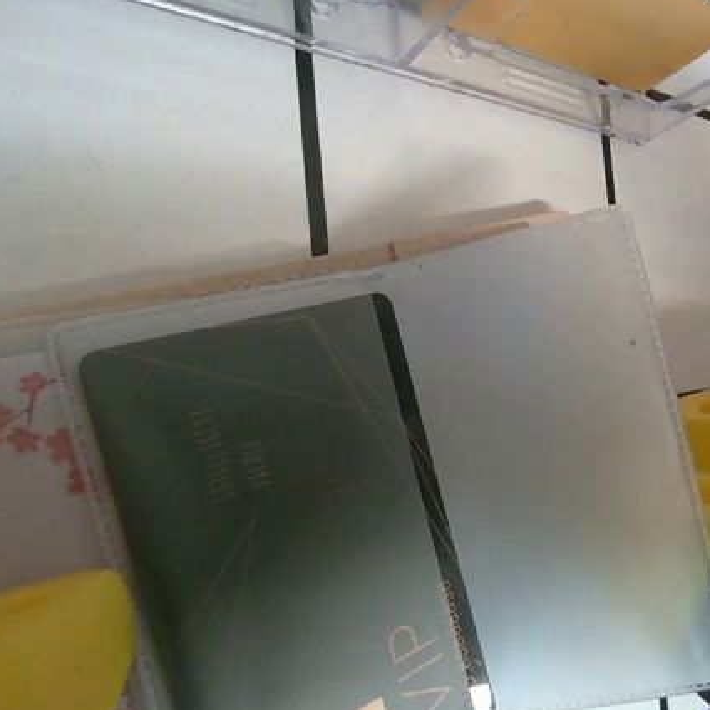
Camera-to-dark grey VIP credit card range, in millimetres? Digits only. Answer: 105
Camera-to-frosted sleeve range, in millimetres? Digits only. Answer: 122
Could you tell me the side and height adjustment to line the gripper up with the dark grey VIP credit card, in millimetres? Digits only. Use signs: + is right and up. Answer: (-30, 2)
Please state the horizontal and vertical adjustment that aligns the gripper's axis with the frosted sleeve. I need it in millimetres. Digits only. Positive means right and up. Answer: (20, 2)
